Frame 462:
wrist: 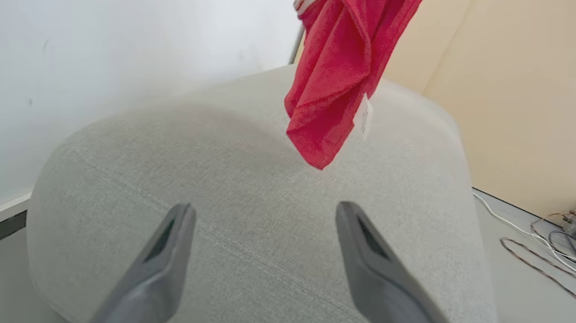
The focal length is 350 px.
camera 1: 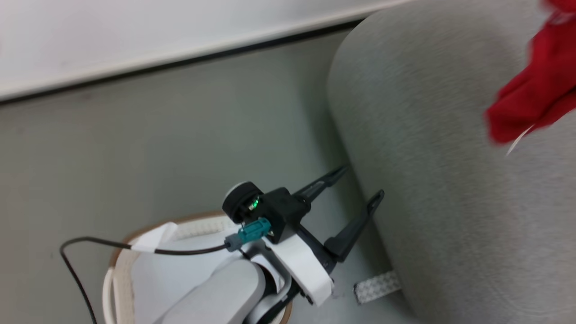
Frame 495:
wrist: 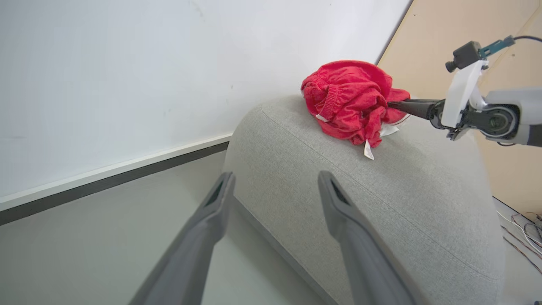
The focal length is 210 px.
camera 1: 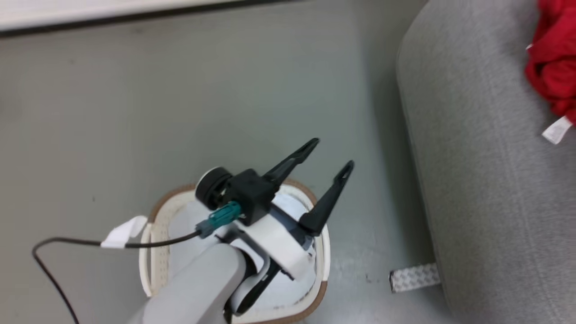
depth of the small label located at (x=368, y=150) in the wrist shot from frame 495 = 367mm.
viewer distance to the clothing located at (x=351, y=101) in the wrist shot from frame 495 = 365mm.
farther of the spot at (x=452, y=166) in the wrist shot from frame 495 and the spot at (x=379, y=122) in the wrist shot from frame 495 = The spot at (x=452, y=166) in the wrist shot from frame 495.
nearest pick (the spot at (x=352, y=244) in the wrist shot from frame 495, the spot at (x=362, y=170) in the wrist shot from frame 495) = The spot at (x=352, y=244) in the wrist shot from frame 495.
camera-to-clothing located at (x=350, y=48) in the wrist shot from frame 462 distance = 271mm.
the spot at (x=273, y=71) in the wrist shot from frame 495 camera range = 744mm.
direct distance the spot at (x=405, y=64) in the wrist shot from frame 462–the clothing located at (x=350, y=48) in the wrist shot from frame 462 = 1363mm.
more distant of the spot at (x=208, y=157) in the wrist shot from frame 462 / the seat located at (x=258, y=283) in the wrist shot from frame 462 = The spot at (x=208, y=157) in the wrist shot from frame 462.
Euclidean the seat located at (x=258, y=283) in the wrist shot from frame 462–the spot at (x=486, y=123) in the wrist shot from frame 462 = 1504mm.
